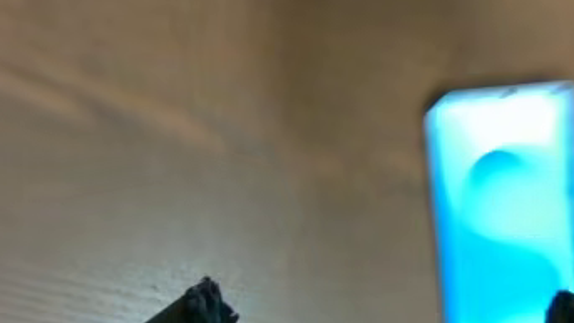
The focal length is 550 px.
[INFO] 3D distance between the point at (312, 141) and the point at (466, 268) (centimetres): 9.8
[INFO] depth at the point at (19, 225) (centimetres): 26.3
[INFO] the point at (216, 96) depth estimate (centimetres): 26.5
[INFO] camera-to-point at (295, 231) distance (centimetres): 26.6
